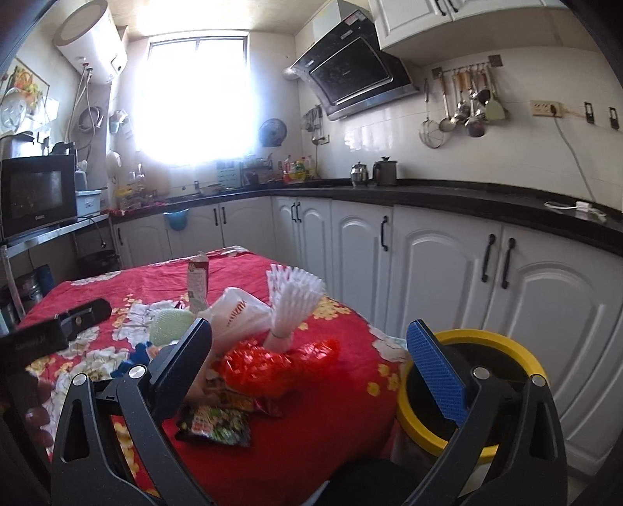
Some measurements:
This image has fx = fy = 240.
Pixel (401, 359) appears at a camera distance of 28 cm.
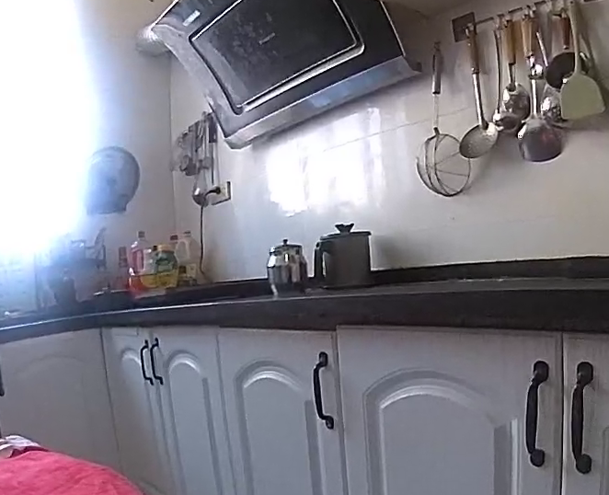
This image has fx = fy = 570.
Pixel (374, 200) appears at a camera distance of 159 cm.
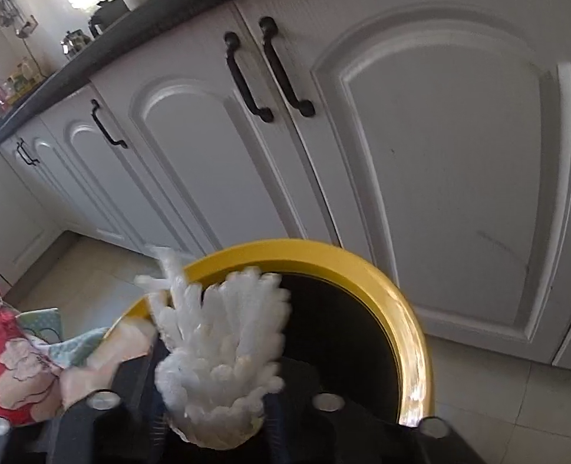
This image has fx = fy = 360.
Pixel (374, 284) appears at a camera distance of 23 cm.
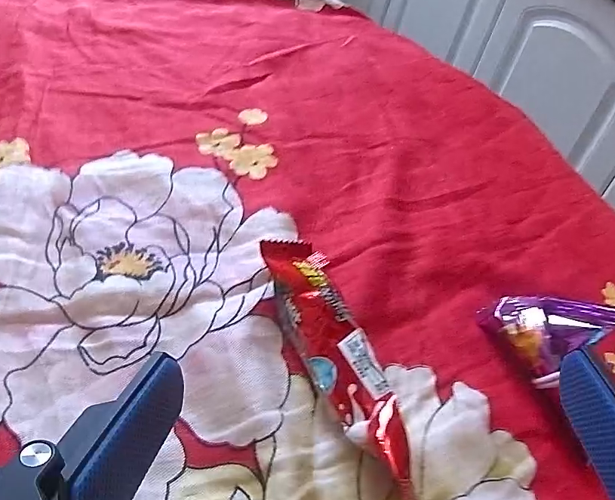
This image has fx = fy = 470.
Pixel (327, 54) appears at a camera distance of 35 cm.
